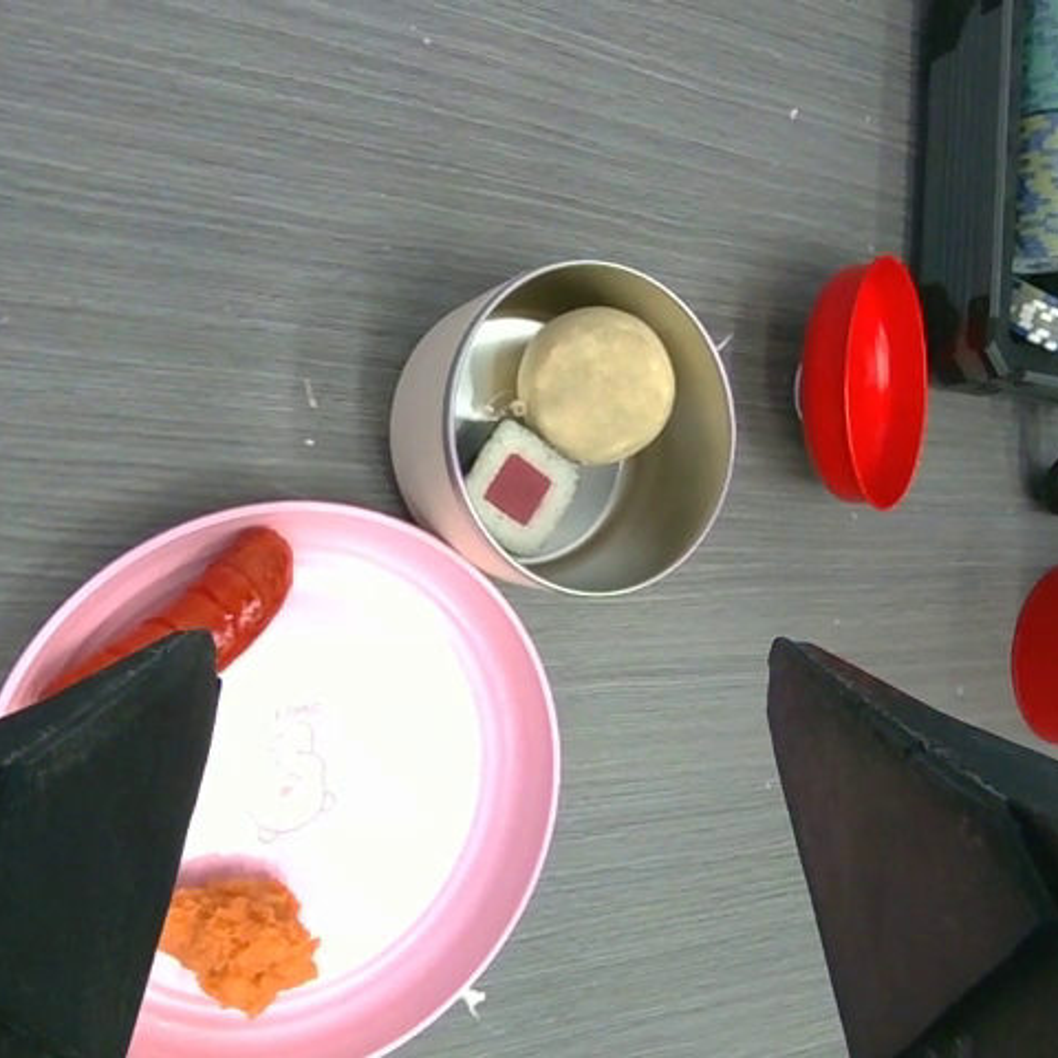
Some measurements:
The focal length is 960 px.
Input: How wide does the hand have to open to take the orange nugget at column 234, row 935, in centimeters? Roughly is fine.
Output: approx. 5 centimeters
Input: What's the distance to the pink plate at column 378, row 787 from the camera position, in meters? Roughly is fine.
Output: approx. 0.35 meters
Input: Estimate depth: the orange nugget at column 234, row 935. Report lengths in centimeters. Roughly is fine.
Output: approx. 30 centimeters
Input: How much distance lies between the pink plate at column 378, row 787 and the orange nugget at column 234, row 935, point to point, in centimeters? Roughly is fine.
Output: approx. 7 centimeters
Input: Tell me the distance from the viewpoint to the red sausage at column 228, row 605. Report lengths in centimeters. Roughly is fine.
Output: approx. 31 centimeters
